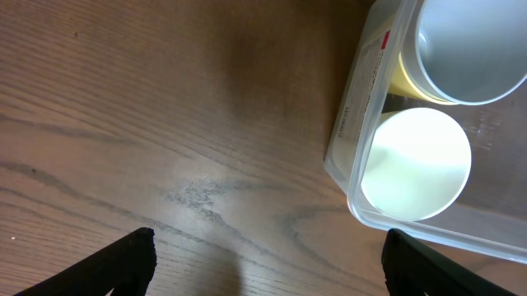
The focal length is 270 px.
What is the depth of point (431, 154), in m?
0.189
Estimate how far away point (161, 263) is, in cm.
26.3
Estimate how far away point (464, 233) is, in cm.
28.3
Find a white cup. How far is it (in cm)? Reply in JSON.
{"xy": [417, 167], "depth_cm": 19.7}
